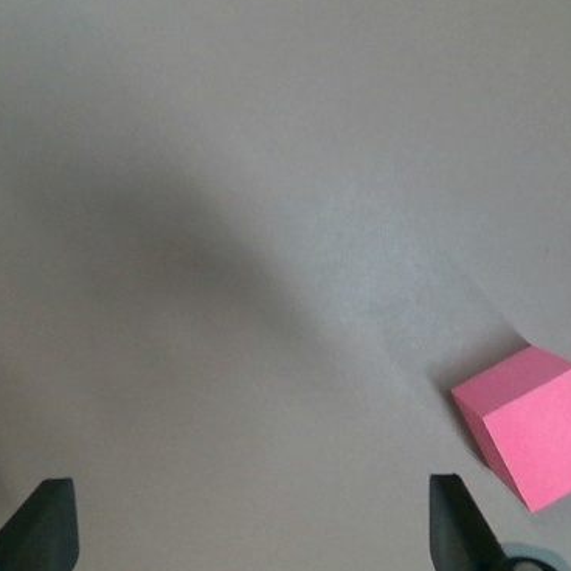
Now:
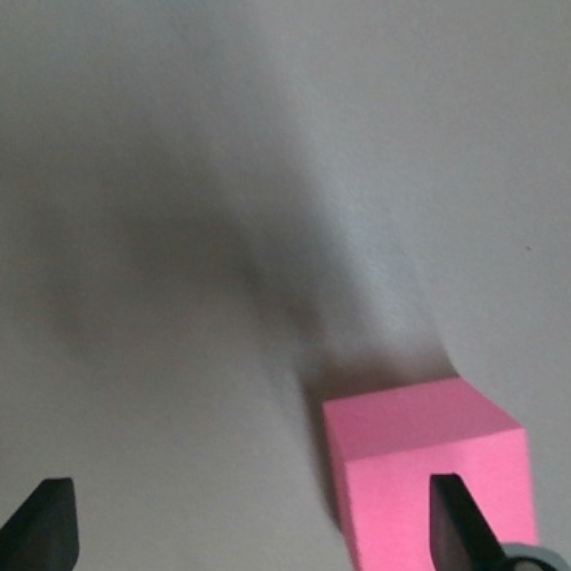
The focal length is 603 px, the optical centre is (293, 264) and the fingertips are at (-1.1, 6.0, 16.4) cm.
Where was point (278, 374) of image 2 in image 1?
[416, 382]
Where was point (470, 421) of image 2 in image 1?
[546, 371]
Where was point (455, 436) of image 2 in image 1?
[540, 382]
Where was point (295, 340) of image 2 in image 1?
[419, 356]
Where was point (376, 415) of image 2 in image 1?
[487, 385]
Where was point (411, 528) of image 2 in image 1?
[532, 444]
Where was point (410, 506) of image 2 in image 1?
[528, 431]
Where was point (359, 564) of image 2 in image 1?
[510, 475]
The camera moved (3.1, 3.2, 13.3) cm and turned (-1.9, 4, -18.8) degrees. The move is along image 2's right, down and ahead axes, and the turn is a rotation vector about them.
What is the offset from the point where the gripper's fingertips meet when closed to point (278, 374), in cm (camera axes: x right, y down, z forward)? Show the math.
Same point in image 1: (416, 382)
Lens distortion: small
Without the rotation = (416, 382) rotated by (1.9, -4, 18.8) degrees = (332, 387)
Disparity in x = 332 - 278 = 54 px
Pixels from centre = 332 - 293 = 39 px
Depth = (focal length * move right - pixels from centre * move ahead) / disparity = (603 * 3.1 - 39 * 13.3) / 54 = (1869.3 - 518.7) / 54 = 1350.6 / 54 = 25.0 cm
Right of the camera = (x - centre x) * depth / focal length = (278 - 293) * 25.0 / 603 = -0.6 cm
Down from the camera = (y - centre y) * depth / focal length = (374 - 264) * 25.0 / 603 = 4.6 cm
Offset = (right, down, depth) - fingertips = (-0.6, 4.6, 25.0) - (-1.1, 6.0, 16.4) = (0.5, -1.4, 8.6) cm
Between the fingers? no
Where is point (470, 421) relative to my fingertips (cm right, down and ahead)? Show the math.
Same point in image 1: (546, 371)
Lens distortion: small, but the parallax is too slight for a reliable depth
Depth: about 19.9 cm
Right of the camera = (x - centre x) * depth / focal length = (470 - 293) * 19.9 / 603 = 5.8 cm
Down from the camera = (y - centre y) * depth / focal length = (421 - 264) * 19.9 / 603 = 5.2 cm
Offset = (right, down, depth) - fingertips = (5.8, 5.2, 19.9) - (-1.1, 6.0, 16.4) = (6.9, -0.8, 3.5) cm
Between the fingers? no
